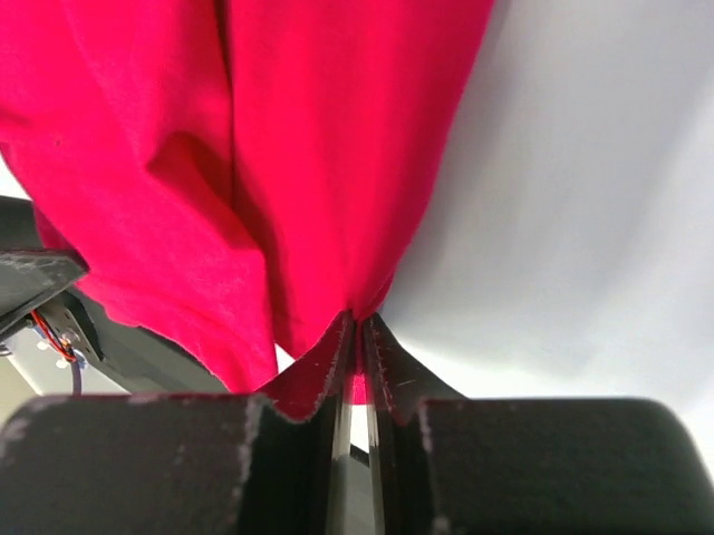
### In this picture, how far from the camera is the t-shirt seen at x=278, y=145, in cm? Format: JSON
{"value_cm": 11.7}

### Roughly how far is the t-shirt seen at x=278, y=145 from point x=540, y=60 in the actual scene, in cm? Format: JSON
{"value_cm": 6.6}

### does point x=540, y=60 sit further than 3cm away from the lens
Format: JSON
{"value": true}

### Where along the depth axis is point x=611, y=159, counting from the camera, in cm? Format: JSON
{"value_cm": 8.4}

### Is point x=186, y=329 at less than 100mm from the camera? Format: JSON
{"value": false}

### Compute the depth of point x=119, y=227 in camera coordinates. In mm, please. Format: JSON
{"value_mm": 169}

